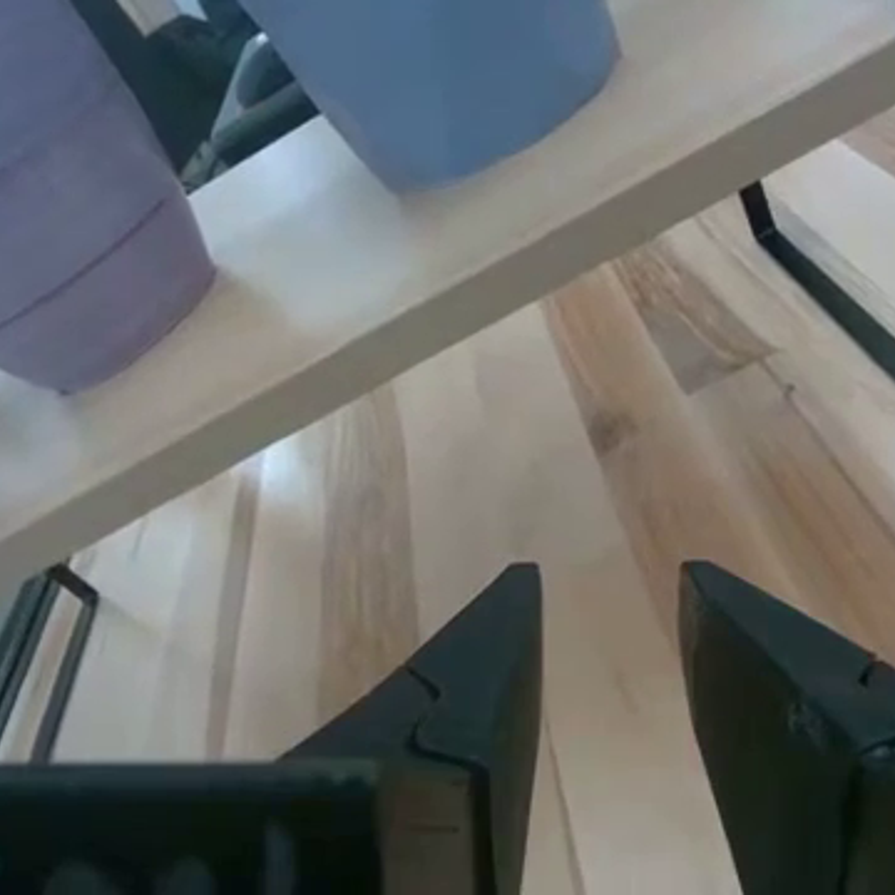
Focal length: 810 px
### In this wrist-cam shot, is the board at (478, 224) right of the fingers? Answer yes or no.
no

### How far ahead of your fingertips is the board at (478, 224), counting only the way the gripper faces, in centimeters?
Around 8.5 cm forward.

